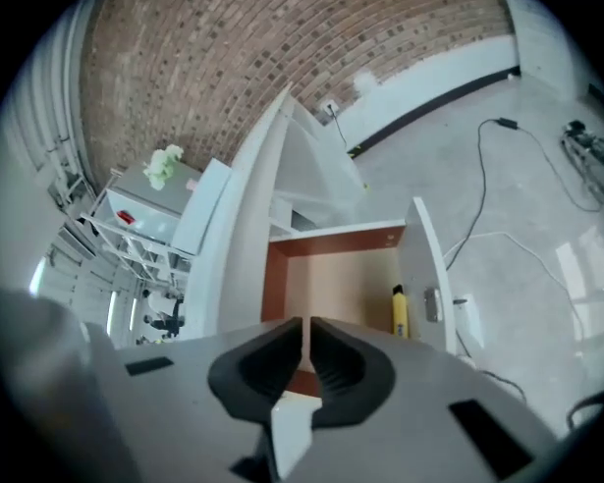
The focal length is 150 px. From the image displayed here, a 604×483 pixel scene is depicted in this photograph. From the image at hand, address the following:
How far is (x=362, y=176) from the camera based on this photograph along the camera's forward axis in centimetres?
102.5

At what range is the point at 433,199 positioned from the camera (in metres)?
0.607

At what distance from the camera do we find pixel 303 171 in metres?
0.750

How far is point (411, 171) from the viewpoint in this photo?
739 millimetres

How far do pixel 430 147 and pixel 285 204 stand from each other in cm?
102.6

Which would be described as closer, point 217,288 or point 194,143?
point 217,288

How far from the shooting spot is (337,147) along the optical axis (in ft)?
2.965

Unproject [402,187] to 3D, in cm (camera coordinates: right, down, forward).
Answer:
(60.0, -32.6, 76.6)

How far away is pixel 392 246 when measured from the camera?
0.303 m

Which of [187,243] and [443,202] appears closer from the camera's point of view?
[187,243]

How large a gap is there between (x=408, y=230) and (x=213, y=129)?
4.684 ft

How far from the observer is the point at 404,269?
10.18 inches

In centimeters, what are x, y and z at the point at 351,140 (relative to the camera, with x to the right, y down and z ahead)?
(38.3, -80.2, 102.1)

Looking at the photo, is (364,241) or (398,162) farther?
(398,162)

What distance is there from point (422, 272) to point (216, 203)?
0.442m

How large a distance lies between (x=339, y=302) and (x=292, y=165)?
675 millimetres

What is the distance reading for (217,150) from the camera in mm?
1097

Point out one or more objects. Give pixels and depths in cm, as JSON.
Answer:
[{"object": "wooden drawer", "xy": [336, 278], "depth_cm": 32.2}, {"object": "yellow marker", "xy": [398, 313], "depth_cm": 24.0}]
